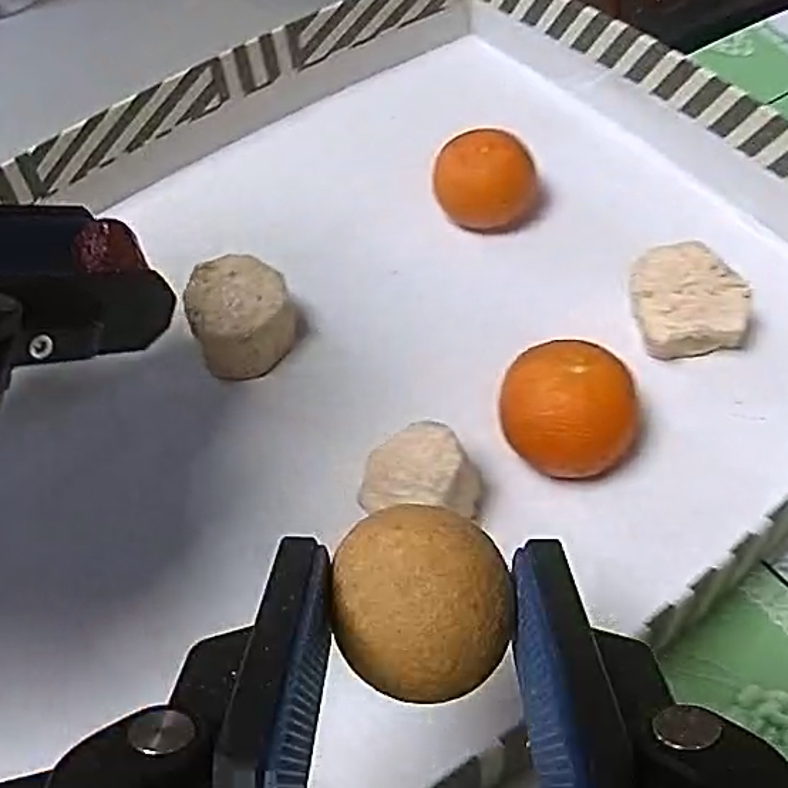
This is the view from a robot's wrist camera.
A gripper closing on the beige chunk @ (236, 300) needs an opening of about 27mm.
The orange @ (569, 396) is roughly 31mm across.
Comparing the small round tan-brown fruit @ (418, 582) with the orange @ (569, 396), the object at greater depth is the orange.
